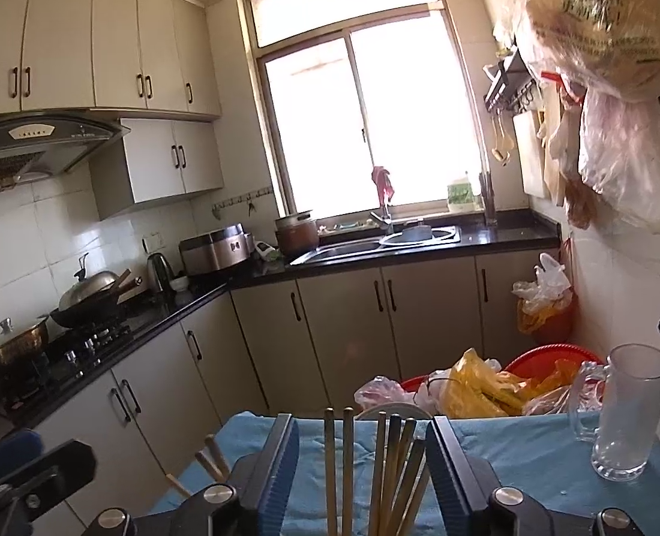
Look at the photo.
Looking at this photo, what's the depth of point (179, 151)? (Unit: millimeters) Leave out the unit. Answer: 1801
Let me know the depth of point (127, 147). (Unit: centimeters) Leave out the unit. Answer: 145.5
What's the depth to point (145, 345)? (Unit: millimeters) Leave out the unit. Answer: 1169
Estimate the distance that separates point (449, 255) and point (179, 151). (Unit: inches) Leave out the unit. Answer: 57.7
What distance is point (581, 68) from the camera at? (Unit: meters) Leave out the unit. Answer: 0.357
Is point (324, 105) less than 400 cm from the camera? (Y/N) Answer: Y
